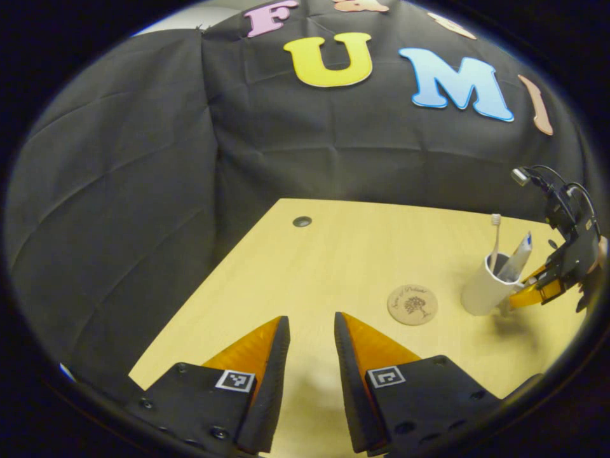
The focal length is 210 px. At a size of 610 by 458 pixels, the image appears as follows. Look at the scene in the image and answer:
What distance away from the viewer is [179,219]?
0.77 meters

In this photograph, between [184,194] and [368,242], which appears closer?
[368,242]

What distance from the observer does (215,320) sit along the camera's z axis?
1.118ft

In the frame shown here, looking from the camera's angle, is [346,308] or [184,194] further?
[184,194]

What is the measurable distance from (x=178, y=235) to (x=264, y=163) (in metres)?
0.52

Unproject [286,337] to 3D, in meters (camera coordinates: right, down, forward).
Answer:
(-0.012, 0.079, 0.113)

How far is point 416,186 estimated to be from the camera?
636mm

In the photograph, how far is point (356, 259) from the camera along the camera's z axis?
0.48m

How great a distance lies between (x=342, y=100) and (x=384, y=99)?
0.486 ft

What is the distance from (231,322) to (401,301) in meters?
0.34

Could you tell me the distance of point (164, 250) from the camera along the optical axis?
70.9 cm

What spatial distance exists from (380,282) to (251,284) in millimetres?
285

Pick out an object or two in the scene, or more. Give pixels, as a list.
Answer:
- cup (483,289)
- coaster (412,305)

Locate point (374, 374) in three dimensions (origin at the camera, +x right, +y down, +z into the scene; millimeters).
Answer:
(29, 68, 59)

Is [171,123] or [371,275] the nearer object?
[371,275]

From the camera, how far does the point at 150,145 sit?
55.0cm

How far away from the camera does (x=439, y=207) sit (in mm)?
636

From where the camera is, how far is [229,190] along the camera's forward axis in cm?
93.6
